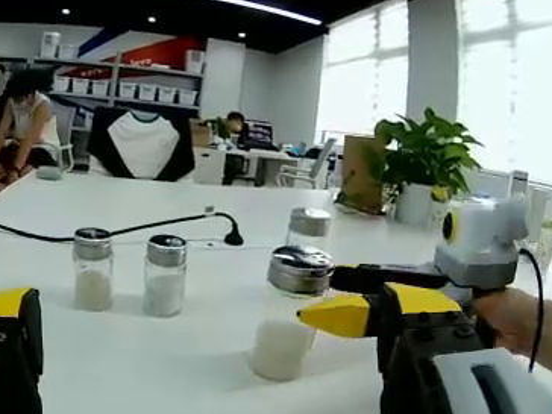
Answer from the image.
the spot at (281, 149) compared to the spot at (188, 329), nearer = the spot at (188, 329)
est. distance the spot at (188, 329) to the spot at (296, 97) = 4.934 m
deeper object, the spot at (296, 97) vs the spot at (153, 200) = the spot at (296, 97)
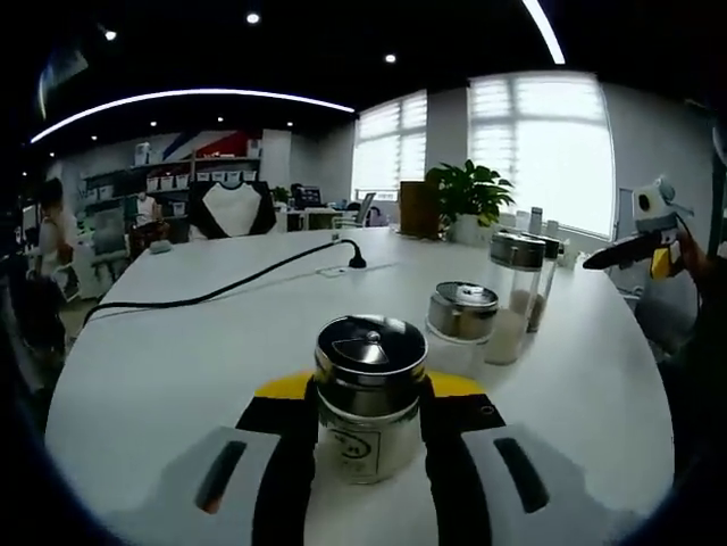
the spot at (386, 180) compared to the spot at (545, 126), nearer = the spot at (545, 126)
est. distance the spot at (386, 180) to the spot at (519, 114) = 2.289 m
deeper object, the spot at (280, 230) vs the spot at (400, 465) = the spot at (280, 230)
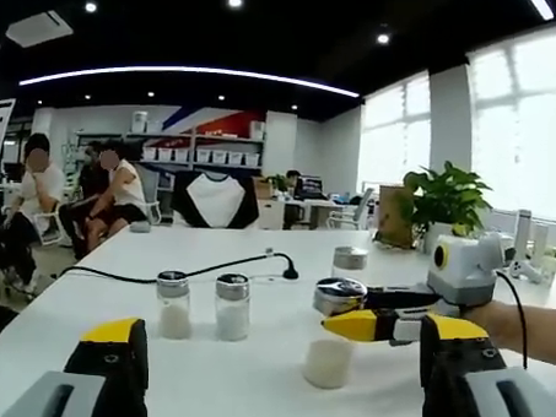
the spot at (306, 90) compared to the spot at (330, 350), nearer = the spot at (330, 350)
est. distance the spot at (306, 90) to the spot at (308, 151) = 1.334 m
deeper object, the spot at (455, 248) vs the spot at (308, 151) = the spot at (308, 151)
